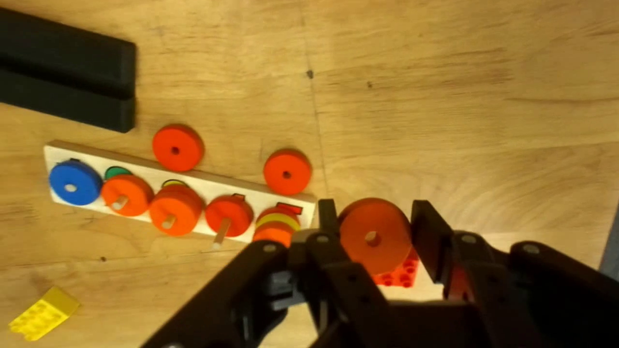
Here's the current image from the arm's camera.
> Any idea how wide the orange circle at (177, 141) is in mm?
36 millimeters
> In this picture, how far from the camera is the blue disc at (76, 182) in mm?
275 millimeters
